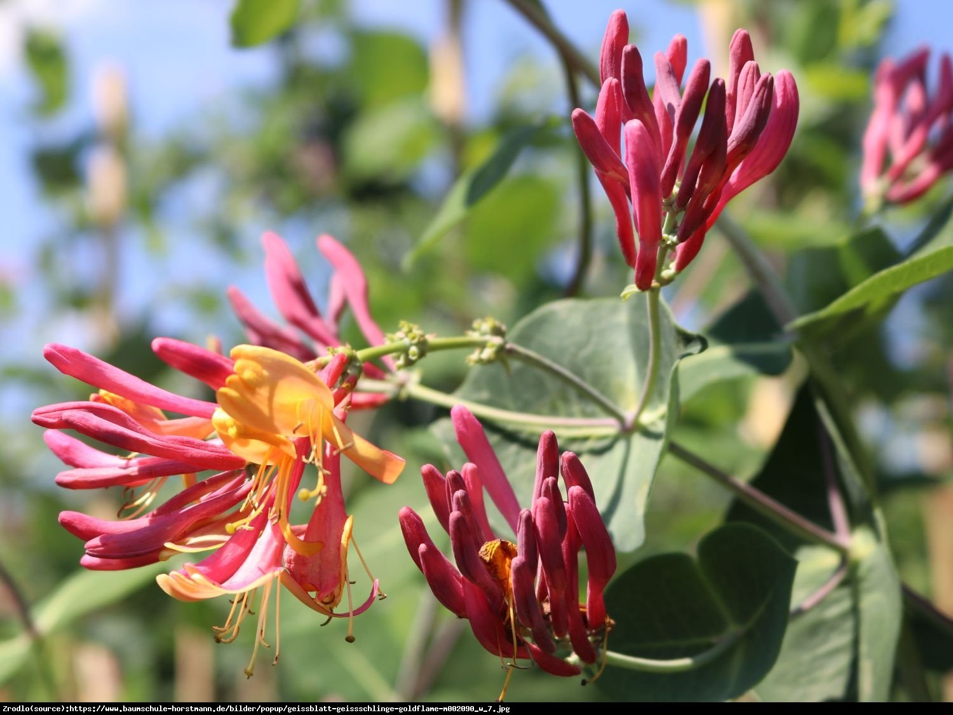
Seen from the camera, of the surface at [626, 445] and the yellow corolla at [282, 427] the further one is the surface at [626, 445].
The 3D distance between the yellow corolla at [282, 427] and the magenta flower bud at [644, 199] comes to 7.7 cm.
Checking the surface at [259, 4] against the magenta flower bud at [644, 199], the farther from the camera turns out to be the surface at [259, 4].
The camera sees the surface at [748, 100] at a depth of 25.5 cm.
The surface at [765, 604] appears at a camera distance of 28.8 cm.
